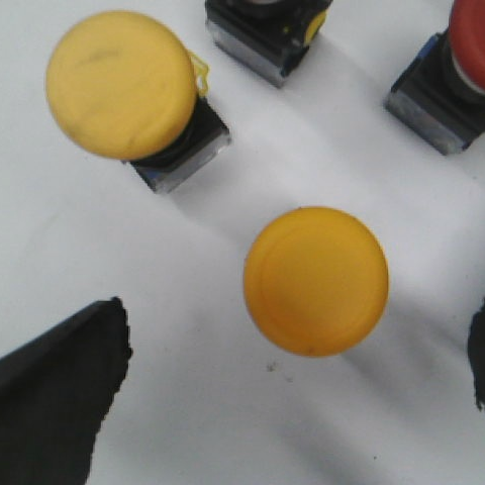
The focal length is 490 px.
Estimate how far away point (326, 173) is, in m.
0.202
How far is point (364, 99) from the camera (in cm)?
20.5
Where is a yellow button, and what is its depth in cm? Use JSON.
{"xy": [315, 278], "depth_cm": 12.6}
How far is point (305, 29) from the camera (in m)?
0.166
